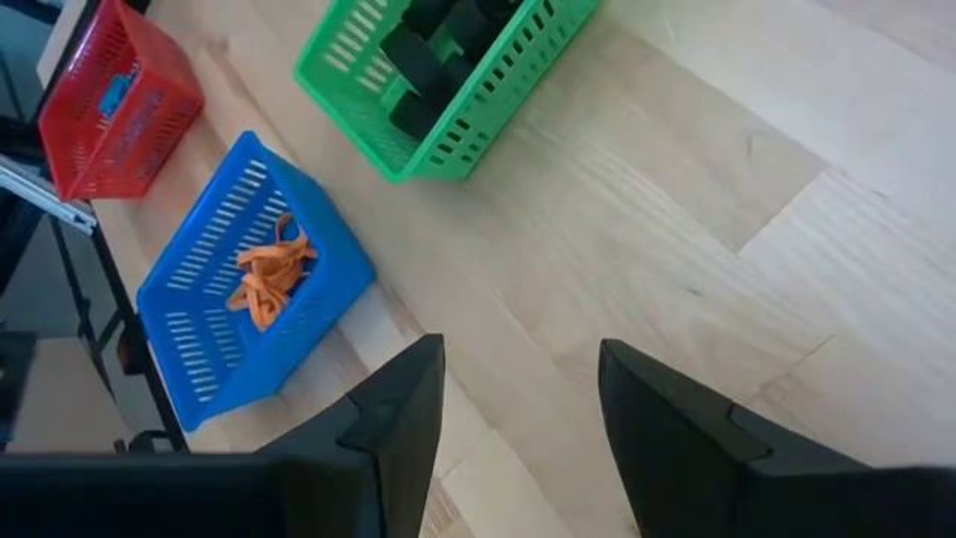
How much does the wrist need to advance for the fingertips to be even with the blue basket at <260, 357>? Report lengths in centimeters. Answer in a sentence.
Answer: For the fingertips to be even with the blue basket at <260, 357>, the arm must advance 14.0 centimeters.
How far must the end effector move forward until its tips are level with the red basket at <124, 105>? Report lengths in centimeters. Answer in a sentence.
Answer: The forward distance from the fingertips along the approach axis to the red basket at <124, 105> is 29.4 centimeters.
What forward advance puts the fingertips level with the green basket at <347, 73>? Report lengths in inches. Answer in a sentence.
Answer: The forward distance from the fingertips along the approach axis to the green basket at <347, 73> is 8.3 inches.
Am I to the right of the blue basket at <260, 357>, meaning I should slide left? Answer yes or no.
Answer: yes
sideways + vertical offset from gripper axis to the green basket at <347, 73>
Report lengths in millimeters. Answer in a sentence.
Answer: The sideways and vertical offset from the gripper's axis to the green basket at <347, 73> is 89 millimeters to the left and 65 millimeters up.
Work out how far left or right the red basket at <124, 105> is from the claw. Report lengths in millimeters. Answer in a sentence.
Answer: Seen from the wrist camera, the red basket at <124, 105> is offset from the fingertips by 284 millimeters to the left.
